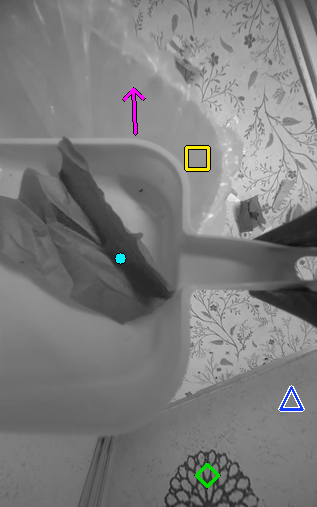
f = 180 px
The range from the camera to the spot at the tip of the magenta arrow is 10.3 cm.
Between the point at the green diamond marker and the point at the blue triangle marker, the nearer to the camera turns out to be the point at the green diamond marker.
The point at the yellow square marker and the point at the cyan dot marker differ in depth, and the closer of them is the point at the cyan dot marker.
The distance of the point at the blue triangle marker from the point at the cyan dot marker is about 55.4 cm.
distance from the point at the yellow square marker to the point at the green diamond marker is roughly 55.7 cm
